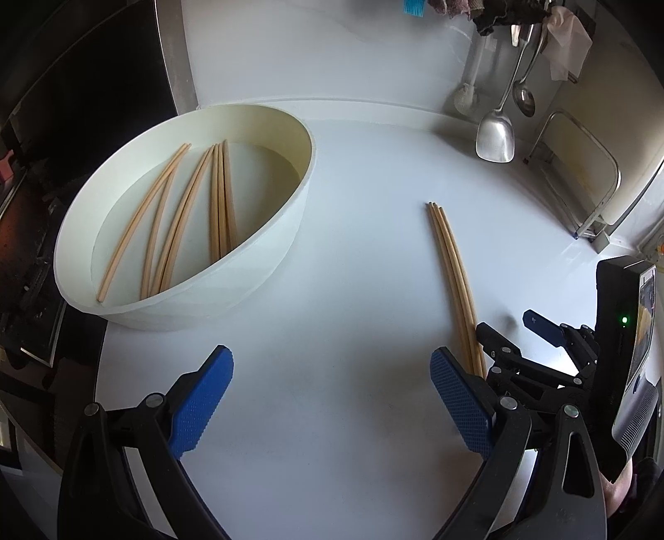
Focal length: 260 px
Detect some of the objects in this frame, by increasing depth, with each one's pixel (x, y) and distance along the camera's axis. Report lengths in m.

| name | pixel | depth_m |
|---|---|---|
| blue silicone brush | [193, 399] | 0.072 |
| wooden chopstick | [156, 288] | 0.178 |
| wooden chopstick | [146, 277] | 0.183 |
| wooden chopstick | [214, 246] | 0.202 |
| wooden chopstick | [223, 238] | 0.207 |
| wooden chopstick | [132, 226] | 0.209 |
| wooden chopstick | [231, 227] | 0.213 |
| wooden chopstick | [453, 288] | 0.225 |
| wooden chopstick | [196, 182] | 0.246 |
| metal ladle | [495, 138] | 0.318 |

